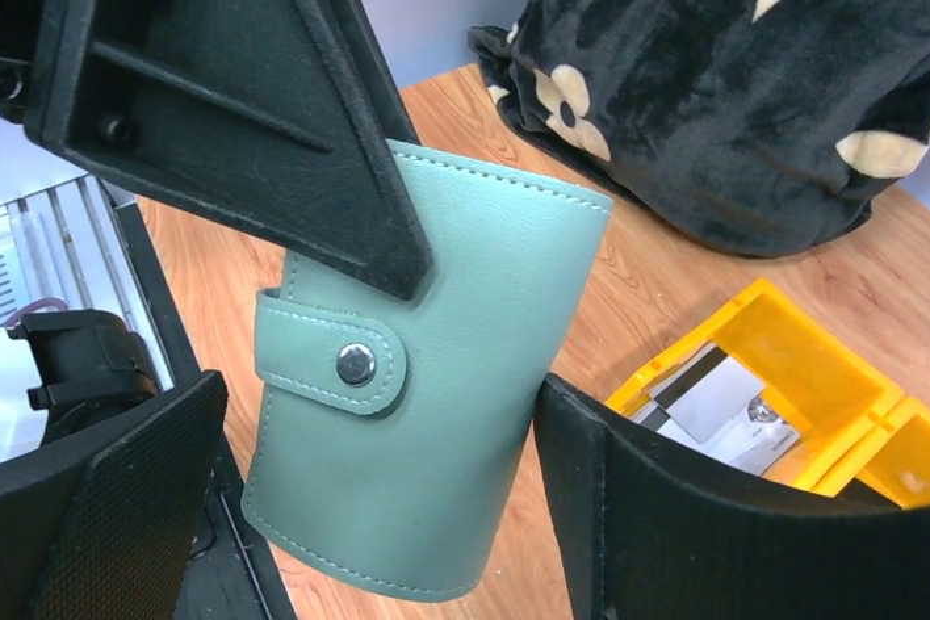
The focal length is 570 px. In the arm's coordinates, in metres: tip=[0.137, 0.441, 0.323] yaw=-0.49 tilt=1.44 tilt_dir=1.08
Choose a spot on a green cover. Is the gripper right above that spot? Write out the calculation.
Green cover: pixel (384, 465)
Where the gripper would land: (378, 386)
Error right in the image: about 0.002 m
Error up in the image: about -0.024 m
Image right, in the arm's axes = (cos(yaw), sin(yaw)) = (cos(-0.49), sin(-0.49)) = (0.882, -0.471)
Image up, in the arm's axes = (-sin(yaw), cos(yaw)) = (0.471, 0.882)
Move = error right * image right + error up * image up = 0.002 * (0.882, -0.471) + (-0.024) * (0.471, 0.882) = (-0.010, -0.022) m
Goal = tip + move = (0.137, 0.441) + (-0.010, -0.022) = (0.127, 0.419) m
Distance to move = sqrt((-0.010)^2 + (-0.022)^2) = 0.024 m
Lined up (within 0.02 m)? 0.024 >= 0.02, so no
